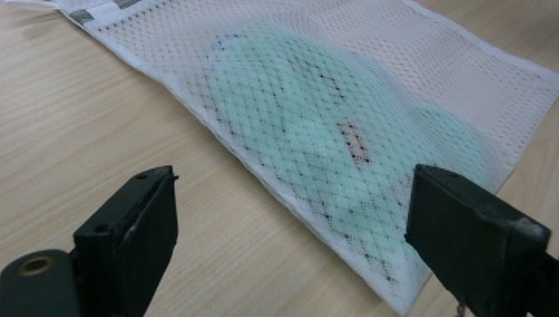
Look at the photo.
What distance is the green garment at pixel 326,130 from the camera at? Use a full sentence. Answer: The green garment at pixel 326,130 has a depth from the camera of 21.0 cm.
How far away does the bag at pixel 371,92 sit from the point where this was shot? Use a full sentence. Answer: From where the picture was taken, the bag at pixel 371,92 is about 23.8 cm away.
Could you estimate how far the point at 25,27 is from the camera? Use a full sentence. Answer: The image puts the point at 25,27 at a depth of 25.8 cm.
